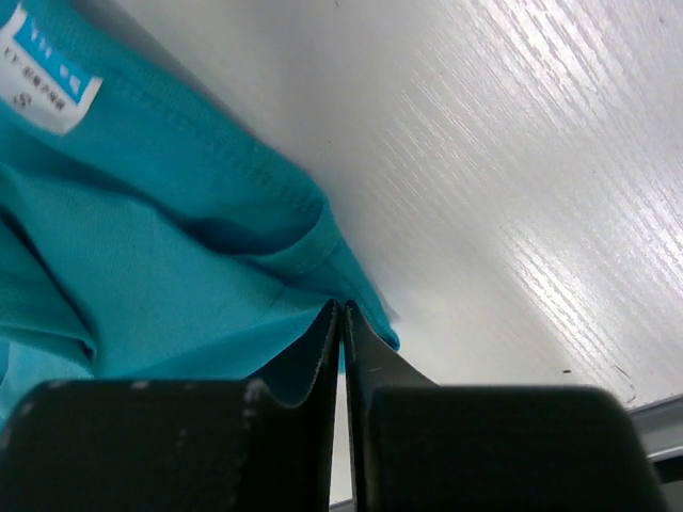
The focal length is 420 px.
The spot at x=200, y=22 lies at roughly 11cm from the camera.
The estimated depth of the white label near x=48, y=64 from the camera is 11cm.
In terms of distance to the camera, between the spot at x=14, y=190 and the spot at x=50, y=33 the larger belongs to the spot at x=14, y=190.
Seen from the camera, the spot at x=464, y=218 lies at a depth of 14cm.
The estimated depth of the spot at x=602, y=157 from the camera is 12cm.
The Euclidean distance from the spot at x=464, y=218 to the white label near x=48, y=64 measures 13cm.
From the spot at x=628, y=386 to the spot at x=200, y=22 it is 22cm.
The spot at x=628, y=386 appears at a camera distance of 18cm.
